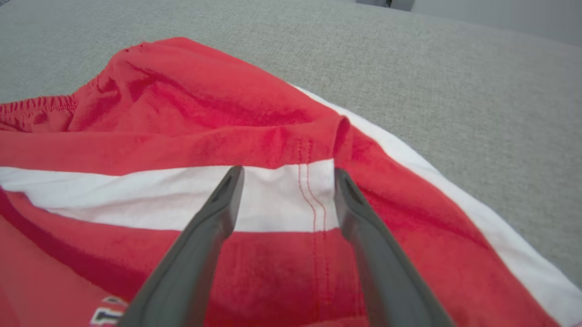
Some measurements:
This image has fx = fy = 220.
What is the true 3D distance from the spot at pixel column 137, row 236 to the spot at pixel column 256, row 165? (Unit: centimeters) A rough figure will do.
7cm
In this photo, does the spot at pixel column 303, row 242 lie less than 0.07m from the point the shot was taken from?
nope
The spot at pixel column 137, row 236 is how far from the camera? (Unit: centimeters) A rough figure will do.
11cm
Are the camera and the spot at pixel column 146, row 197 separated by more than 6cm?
yep
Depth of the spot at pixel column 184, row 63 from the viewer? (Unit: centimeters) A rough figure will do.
14cm
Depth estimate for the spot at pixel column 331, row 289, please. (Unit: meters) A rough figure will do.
0.10m
